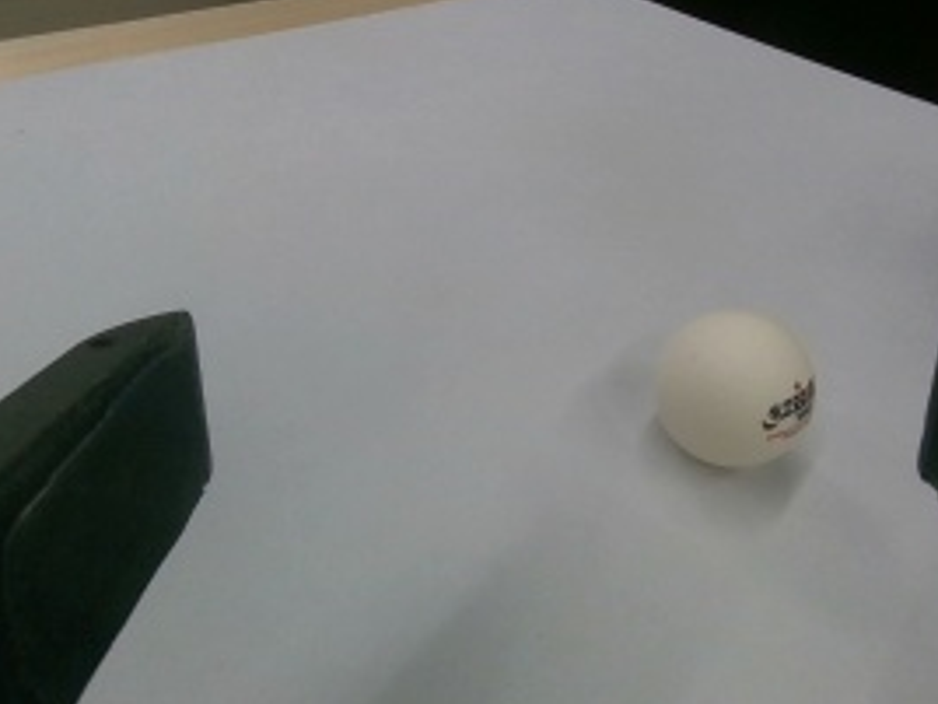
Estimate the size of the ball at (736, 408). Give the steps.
Real span ≈ 3.8 cm
Opposite edges: (736, 309), (736, 467)
Span in the image = 467 - 309 = 158 px
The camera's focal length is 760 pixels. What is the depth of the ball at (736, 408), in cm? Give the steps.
Depth = focal length · real span / span in the image = 760 · 3.8 / 158 = 18.3 cm
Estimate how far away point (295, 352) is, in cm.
21.7
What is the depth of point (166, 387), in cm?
7.9
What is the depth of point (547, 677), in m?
0.153
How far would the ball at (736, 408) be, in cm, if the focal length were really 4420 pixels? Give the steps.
Depth = focal length · real span / span in the image = 4420 · 3.8 / 158 = 106.3 cm
